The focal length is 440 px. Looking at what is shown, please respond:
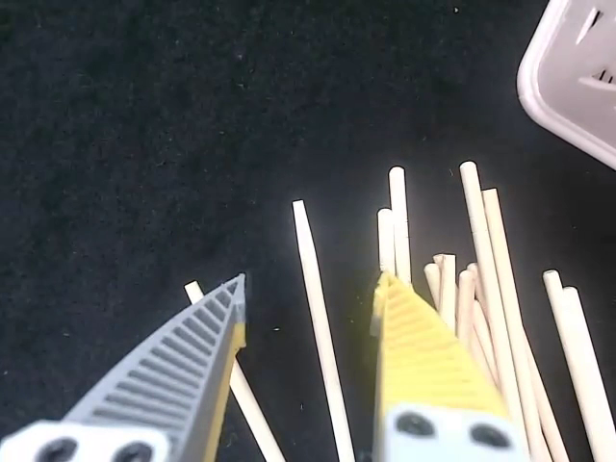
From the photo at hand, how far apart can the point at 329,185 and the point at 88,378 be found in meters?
0.113

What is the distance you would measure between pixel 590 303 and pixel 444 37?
124 mm

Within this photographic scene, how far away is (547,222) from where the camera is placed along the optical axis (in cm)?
17.9

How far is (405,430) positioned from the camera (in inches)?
3.03

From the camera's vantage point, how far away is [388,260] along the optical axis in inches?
6.72

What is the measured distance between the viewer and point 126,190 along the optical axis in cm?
16.1

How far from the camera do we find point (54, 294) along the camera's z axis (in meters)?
0.156

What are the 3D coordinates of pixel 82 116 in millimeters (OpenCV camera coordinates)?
(-78, -39, 160)

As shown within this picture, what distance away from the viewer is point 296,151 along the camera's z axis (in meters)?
0.169

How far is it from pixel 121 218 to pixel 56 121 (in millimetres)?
42

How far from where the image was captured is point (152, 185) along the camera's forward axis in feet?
0.531

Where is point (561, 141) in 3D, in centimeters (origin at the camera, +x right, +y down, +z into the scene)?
(10.9, -3.5, 18.1)

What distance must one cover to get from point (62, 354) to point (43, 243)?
0.130 feet

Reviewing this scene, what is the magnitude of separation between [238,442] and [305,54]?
0.148m

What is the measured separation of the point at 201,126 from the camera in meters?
0.165

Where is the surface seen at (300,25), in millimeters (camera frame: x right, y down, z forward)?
(1, -78, 171)

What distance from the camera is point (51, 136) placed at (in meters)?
0.158

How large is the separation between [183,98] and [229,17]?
0.118ft
